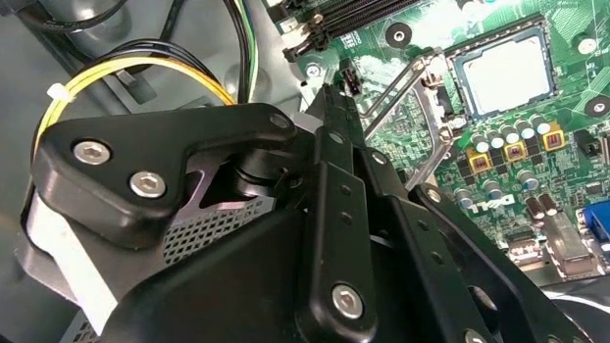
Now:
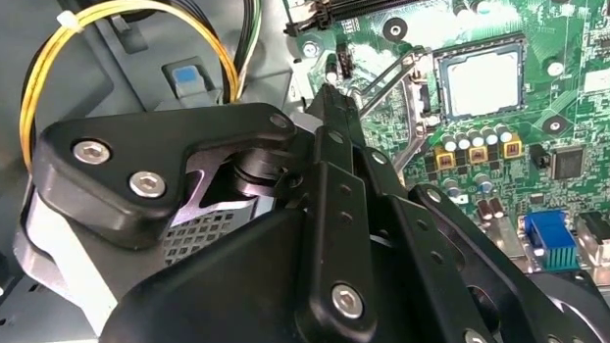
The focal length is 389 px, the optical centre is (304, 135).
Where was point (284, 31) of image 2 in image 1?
[284, 57]
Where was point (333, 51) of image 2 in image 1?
[338, 68]
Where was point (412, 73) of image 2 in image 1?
[425, 78]
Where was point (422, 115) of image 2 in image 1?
[443, 119]
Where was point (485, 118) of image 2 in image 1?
[516, 111]
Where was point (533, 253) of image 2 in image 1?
[600, 249]
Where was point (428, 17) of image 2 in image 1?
[431, 16]
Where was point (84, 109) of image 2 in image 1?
hidden
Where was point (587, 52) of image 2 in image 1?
out of view
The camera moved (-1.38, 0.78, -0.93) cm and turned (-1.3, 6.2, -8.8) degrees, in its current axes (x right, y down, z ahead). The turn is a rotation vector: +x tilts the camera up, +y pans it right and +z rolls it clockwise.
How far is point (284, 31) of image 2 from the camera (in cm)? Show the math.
Match in image 1: (284, 57)
Lens distortion: small
Without the rotation = (284, 57) rotated by (1.3, -6.2, 8.8) degrees = (254, 42)
Shift in x = 254 - 284 = -30 px
Pixels from centre = 254 - 304 = -50 px
Depth = (focal length * move right - pixels from centre * move ahead) / shift = (389 * (-1.38) - (-50) * (-0.93)) / (-30) = (-536.82 - 46.5) / (-30) = -583.32 / (-30) = 19.4 cm
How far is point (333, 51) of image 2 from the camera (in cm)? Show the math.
Match in image 1: (338, 68)
Lens distortion: small
Without the rotation = (338, 68) rotated by (1.3, -6.2, 8.8) degrees = (307, 62)
Shift in x = 307 - 333 = -26 px
Pixels from centre = 307 - 304 = 3 px
Depth = (focal length * move right - pixels from centre * move ahead) / shift = (389 * (-1.38) - 3 * (-0.93)) / (-26) = (-536.82 - (-2.79)) / (-26) = -534.03 / (-26) = 20.5 cm
